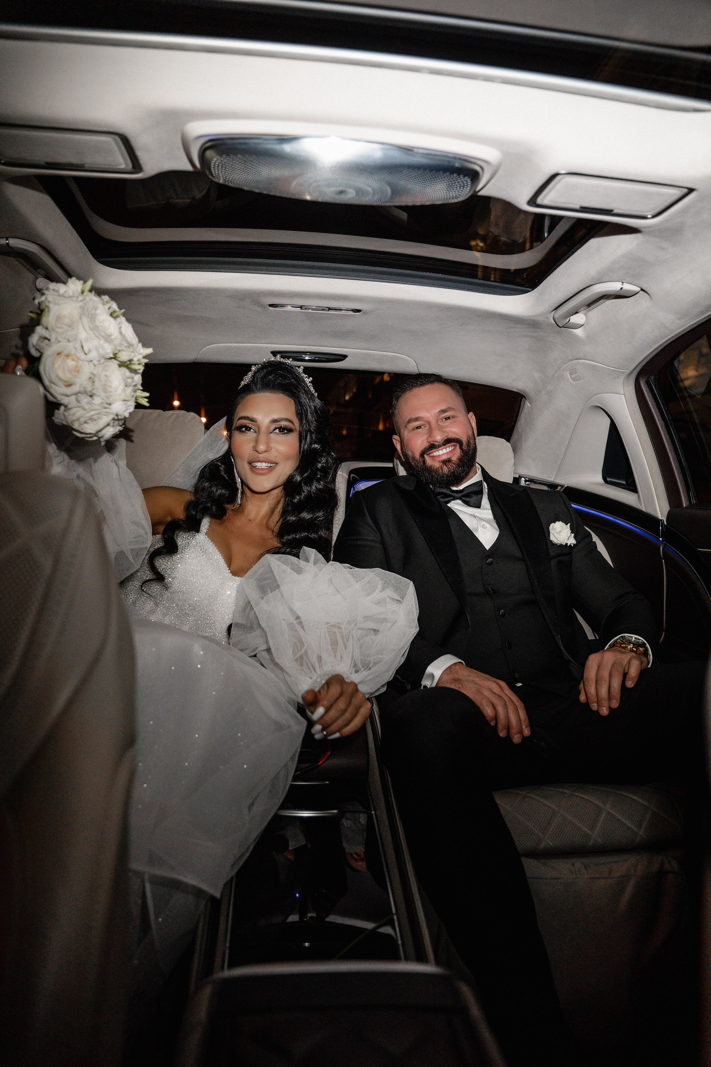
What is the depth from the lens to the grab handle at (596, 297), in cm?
143.0
